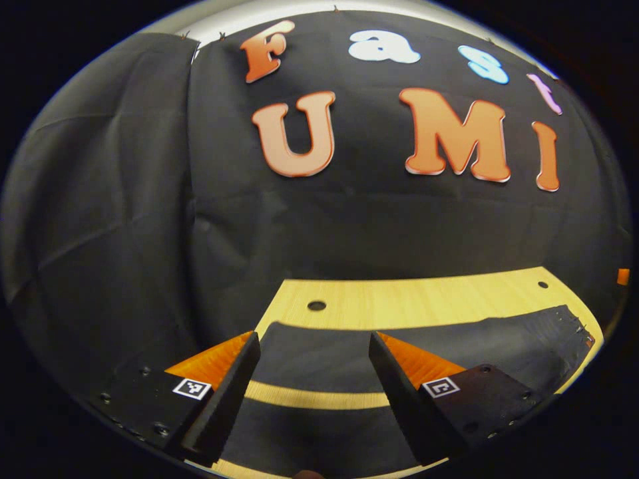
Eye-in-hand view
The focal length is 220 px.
Q: Depth reading at point column 375, row 390?
A: 29.7 centimeters.
Q: Point column 434, row 266 or point column 433, row 324: which one is farther away from the camera?
A: Point column 434, row 266.
Q: Compare the depth of point column 209, row 140 and point column 230, row 304. Which is farther?
A: Point column 230, row 304.
Q: From the camera's point of view, is point column 458, row 315 more than 100 centimeters away? Yes or no?
A: No.
Q: camera to point column 163, row 181 distance pls
A: 55.9 centimeters.
Q: How much distance lies between point column 163, row 181 and point column 458, row 315, point to point?
A: 104.4 centimeters.
